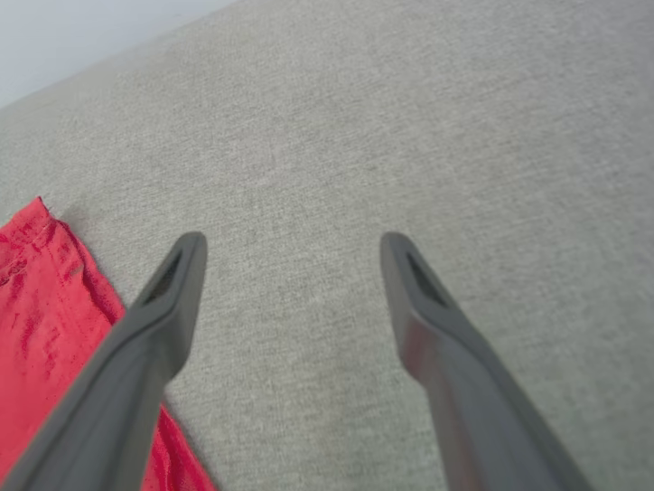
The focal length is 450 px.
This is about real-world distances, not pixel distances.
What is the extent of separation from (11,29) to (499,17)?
0.598m

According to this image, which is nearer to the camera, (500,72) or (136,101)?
(500,72)

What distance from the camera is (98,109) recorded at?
12.07 inches

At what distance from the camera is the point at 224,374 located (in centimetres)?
16.7

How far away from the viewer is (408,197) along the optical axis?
184mm

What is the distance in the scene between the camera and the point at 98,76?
351 millimetres

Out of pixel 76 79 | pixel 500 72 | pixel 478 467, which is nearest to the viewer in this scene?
pixel 478 467

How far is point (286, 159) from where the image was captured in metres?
0.214

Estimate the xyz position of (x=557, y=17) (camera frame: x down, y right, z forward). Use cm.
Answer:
(-11.3, 11.4, 22.0)

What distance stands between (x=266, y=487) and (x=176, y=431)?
0.038 m

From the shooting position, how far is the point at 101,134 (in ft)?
0.927

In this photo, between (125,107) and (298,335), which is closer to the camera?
(298,335)

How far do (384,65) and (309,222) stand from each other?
0.341 ft

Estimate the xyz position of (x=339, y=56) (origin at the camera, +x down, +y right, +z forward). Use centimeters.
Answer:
(-11.0, 0.7, 25.0)

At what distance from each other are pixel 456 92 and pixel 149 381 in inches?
7.43

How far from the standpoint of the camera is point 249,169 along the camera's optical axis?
21.8 cm

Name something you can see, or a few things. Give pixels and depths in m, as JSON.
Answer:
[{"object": "garment", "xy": [8, 368], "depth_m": 0.192}]

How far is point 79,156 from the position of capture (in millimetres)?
276
